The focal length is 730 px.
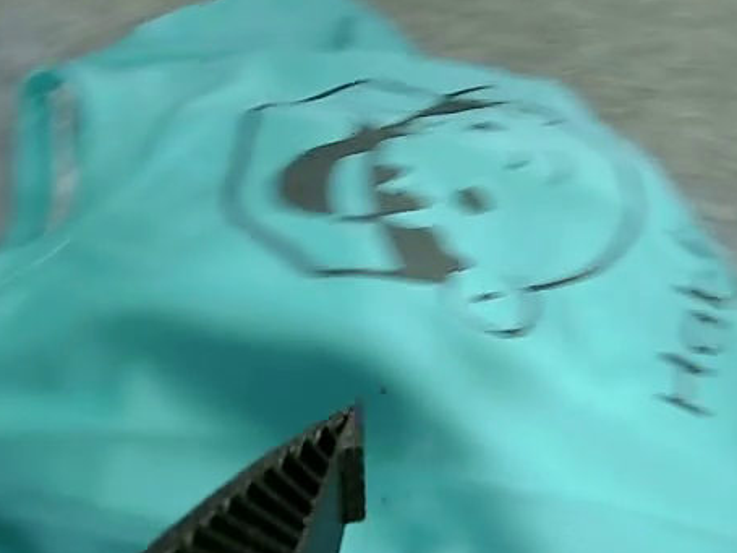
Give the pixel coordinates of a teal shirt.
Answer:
(455,349)

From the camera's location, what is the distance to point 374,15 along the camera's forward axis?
32.8cm

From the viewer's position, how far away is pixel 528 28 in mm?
331

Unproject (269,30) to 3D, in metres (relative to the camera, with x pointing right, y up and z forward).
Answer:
(-0.042, 0.105, 0.322)

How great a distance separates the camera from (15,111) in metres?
0.328

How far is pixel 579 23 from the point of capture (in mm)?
334

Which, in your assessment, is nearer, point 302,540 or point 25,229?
point 302,540

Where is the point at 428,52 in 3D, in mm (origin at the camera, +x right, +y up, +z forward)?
(26, 95, 320)

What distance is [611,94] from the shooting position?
0.318 metres

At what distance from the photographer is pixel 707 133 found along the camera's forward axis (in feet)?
1.025

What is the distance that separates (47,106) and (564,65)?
21.7 cm

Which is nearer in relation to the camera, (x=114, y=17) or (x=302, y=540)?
(x=302, y=540)

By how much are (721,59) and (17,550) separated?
334mm

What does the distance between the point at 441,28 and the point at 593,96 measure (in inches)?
2.84

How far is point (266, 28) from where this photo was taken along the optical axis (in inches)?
12.72

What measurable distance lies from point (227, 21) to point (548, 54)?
0.457ft

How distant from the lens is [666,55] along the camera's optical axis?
1.083 feet
